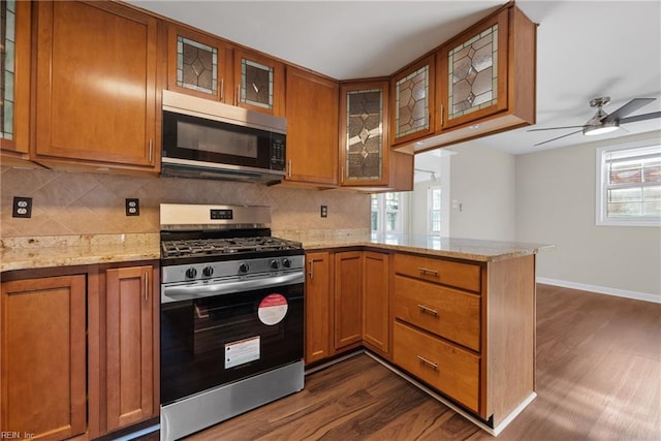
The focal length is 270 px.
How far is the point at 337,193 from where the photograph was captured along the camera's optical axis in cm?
266

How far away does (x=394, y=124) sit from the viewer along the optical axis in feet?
7.50

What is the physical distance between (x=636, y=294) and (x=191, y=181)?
19.6 ft

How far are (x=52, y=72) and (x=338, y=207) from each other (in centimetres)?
207

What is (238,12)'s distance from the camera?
1.58 m

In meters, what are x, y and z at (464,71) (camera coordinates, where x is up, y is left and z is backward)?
(0.95, -0.85, -1.71)

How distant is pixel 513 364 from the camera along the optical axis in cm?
157

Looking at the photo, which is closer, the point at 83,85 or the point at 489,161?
the point at 83,85

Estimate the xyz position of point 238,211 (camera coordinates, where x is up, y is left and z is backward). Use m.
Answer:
(0.07, 0.70, -2.04)

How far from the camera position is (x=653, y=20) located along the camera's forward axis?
67.9 inches

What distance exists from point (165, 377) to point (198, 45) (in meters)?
1.94

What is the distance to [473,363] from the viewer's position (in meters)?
1.45

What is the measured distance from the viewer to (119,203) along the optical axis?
172cm

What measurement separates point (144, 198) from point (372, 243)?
1.61 metres

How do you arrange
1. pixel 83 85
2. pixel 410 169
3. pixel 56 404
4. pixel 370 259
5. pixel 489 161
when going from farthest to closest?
1. pixel 489 161
2. pixel 410 169
3. pixel 370 259
4. pixel 83 85
5. pixel 56 404

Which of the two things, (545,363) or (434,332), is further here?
(545,363)

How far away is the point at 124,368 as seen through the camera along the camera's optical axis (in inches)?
51.4

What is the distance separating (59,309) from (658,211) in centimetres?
644

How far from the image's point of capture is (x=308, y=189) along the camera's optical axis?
249cm

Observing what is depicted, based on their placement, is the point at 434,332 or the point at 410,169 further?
the point at 410,169

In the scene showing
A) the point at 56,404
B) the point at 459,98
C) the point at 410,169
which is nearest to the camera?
the point at 56,404

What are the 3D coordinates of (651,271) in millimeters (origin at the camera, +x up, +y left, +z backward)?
(-720, -4565, -3840)

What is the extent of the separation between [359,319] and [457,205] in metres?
2.97
